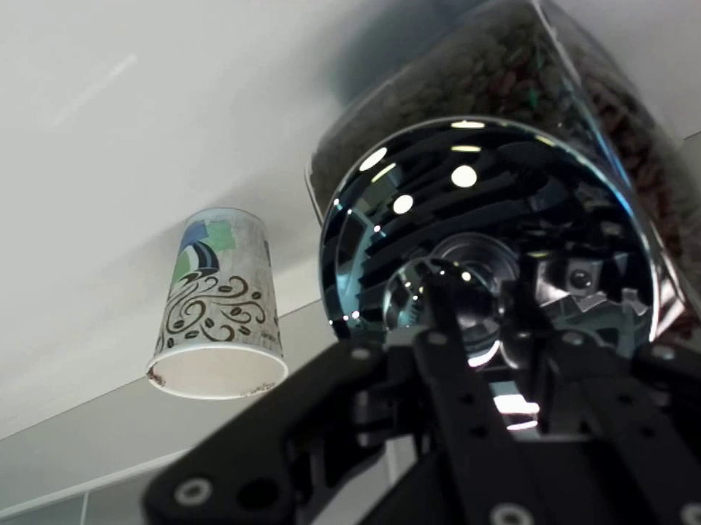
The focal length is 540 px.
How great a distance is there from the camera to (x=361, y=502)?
16.87 inches

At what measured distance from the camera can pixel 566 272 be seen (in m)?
0.18

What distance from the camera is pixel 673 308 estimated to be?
18.8 centimetres

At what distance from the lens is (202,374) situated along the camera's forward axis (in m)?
0.37

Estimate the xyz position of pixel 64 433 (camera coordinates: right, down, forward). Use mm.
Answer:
(-351, 211, 677)

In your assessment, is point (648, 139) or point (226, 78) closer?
point (648, 139)

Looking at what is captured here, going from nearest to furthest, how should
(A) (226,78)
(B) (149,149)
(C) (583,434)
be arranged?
1. (C) (583,434)
2. (A) (226,78)
3. (B) (149,149)

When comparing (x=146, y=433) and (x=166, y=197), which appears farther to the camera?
(x=146, y=433)

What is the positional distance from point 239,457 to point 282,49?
238 millimetres

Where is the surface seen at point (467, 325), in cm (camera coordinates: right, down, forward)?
(3.9, 2.1, 17.4)

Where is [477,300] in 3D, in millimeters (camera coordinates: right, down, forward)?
(42, 12, 176)

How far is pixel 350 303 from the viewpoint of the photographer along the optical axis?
21.5 centimetres

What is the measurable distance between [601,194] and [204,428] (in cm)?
46.9

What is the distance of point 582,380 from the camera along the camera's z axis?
10.3 cm

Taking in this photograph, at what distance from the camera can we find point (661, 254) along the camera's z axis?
17.4 centimetres

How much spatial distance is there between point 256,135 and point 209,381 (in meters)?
0.17

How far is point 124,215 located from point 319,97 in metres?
0.17

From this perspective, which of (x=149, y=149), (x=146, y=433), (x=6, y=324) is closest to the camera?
(x=149, y=149)

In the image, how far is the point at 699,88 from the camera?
0.32 m

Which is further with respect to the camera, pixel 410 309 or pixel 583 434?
pixel 410 309

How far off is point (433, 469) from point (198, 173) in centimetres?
30.1

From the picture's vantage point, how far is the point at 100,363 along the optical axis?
58.4cm

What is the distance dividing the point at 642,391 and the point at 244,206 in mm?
319
